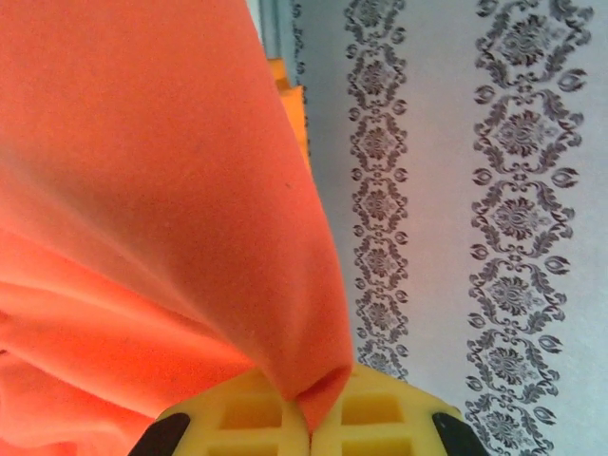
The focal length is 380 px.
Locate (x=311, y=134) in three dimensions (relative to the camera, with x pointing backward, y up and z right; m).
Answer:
(-0.421, 0.110, 0.008)

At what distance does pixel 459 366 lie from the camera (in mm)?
325

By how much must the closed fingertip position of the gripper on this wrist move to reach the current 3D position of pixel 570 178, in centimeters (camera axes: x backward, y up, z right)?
(-14.2, 7.0, 16.9)

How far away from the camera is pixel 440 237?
1.042 ft

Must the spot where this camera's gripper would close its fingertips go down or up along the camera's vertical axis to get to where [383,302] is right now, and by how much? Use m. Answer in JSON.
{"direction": "down", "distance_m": 0.037}

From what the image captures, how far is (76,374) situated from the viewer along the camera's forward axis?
0.409 feet

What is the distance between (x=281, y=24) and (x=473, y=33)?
0.658 ft

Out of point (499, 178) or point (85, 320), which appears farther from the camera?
point (499, 178)

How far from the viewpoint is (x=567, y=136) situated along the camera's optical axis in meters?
0.232

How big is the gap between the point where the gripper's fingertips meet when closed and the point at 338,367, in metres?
0.019

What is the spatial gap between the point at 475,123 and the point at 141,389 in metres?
0.272

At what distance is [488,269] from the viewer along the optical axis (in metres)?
0.288

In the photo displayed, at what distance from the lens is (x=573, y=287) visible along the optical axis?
24.4cm

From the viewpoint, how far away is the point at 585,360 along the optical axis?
0.247m

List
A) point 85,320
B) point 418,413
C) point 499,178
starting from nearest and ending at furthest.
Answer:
point 418,413 → point 85,320 → point 499,178

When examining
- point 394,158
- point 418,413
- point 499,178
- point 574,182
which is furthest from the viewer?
point 394,158

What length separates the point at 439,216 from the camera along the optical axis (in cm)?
31.5

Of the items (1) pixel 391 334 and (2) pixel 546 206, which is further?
(1) pixel 391 334

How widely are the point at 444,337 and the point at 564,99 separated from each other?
0.208 m

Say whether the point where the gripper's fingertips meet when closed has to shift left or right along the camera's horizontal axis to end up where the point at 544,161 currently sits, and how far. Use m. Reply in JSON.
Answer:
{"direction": "right", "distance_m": 0.158}

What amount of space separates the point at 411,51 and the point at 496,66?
75mm

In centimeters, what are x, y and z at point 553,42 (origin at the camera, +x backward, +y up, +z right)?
(-22.9, 11.8, 15.5)

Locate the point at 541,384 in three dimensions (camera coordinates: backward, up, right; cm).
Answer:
(-27.2, -11.2, 17.5)

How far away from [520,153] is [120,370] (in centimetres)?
26.8

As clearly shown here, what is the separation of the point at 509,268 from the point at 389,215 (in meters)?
0.117

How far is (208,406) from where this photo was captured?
6.6cm

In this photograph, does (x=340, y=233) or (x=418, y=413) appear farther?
(x=340, y=233)
